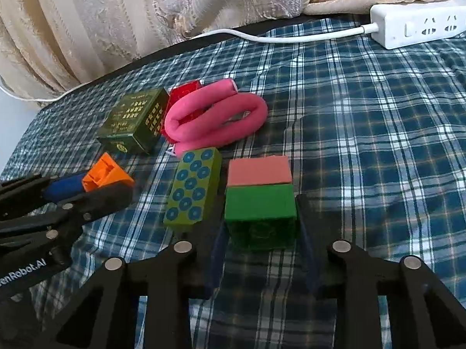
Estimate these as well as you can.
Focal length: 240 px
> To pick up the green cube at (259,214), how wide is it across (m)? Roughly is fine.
approximately 0.03 m
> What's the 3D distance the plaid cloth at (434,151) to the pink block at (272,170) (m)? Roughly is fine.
approximately 0.11 m
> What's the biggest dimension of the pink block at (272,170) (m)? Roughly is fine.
approximately 0.03 m
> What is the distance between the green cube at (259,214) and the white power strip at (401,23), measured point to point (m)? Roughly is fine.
approximately 0.23 m
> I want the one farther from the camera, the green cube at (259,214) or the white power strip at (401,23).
the white power strip
